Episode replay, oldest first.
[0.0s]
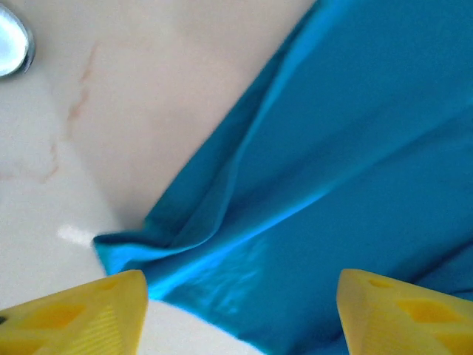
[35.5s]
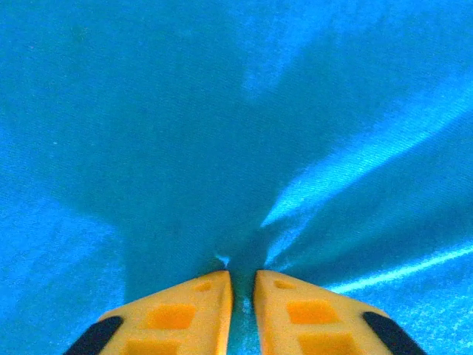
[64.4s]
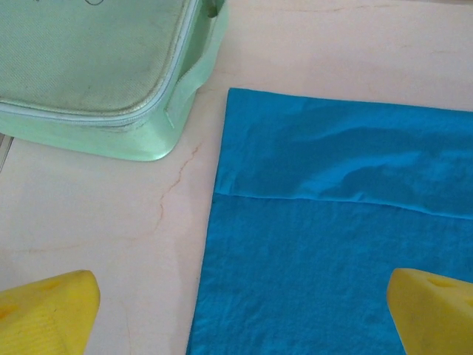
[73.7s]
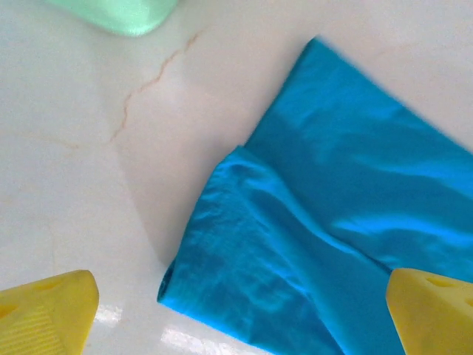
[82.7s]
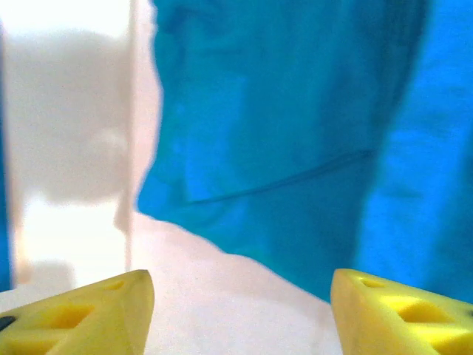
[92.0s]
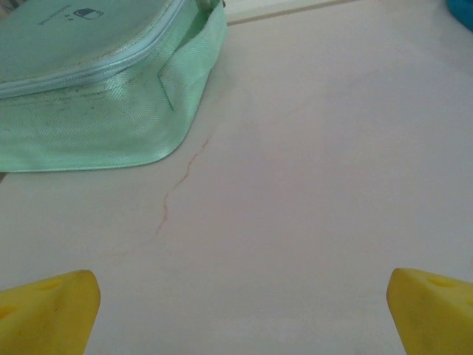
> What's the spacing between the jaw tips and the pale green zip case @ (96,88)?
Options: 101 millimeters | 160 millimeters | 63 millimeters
160 millimeters
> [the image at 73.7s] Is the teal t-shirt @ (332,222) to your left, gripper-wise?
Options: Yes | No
No
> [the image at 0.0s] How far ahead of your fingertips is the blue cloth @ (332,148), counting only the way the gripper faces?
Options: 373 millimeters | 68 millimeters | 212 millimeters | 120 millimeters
120 millimeters
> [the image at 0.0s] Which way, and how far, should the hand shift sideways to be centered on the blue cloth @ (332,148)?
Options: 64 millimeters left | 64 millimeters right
64 millimeters right
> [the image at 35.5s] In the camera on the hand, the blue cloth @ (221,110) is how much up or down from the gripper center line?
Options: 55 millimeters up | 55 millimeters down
55 millimeters up
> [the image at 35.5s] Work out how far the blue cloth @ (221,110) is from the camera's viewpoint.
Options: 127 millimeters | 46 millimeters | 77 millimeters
77 millimeters
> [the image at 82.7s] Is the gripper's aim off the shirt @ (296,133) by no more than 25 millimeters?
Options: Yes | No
No
